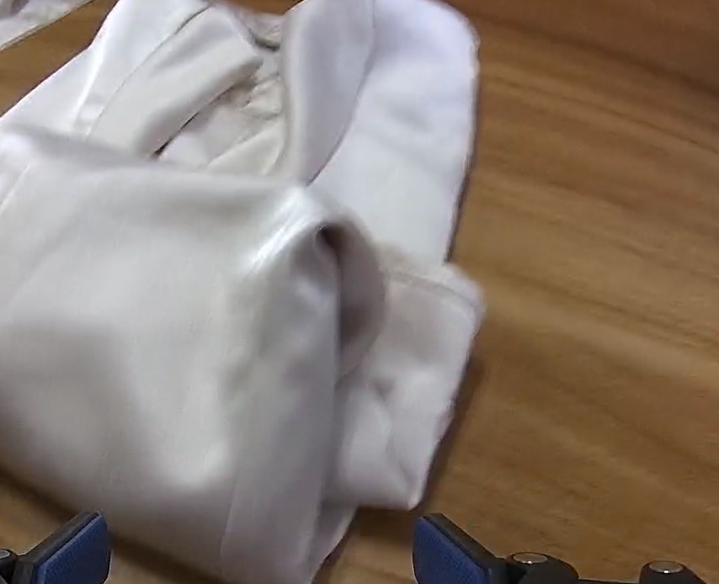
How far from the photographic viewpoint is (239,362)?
177 millimetres

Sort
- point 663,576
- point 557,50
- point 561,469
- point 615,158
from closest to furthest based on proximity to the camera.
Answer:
point 663,576 < point 561,469 < point 615,158 < point 557,50

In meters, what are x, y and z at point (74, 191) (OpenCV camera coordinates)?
(-0.100, -0.038, 0.208)

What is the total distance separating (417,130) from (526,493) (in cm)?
17.9

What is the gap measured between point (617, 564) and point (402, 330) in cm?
11.4

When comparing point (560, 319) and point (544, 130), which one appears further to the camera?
point (544, 130)

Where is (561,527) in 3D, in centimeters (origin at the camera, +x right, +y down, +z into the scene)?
(7.4, 8.0, 20.4)

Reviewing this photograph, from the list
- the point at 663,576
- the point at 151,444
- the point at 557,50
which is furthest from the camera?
the point at 557,50

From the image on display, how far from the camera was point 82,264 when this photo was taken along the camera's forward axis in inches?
7.70

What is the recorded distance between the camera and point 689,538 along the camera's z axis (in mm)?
203

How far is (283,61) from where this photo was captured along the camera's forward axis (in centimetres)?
32.5

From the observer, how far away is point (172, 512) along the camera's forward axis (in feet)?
0.553

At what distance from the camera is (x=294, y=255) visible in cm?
17.7

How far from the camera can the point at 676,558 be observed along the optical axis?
0.199 m

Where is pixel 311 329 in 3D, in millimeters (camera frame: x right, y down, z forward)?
(-13, 10, 176)

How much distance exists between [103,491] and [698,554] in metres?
0.214

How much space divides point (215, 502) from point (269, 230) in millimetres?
80

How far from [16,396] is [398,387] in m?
0.124

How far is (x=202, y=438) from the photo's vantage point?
0.173m

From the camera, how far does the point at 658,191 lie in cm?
32.7

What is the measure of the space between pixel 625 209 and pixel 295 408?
0.739 feet

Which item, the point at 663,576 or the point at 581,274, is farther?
the point at 581,274

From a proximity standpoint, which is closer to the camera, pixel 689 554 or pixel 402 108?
pixel 689 554
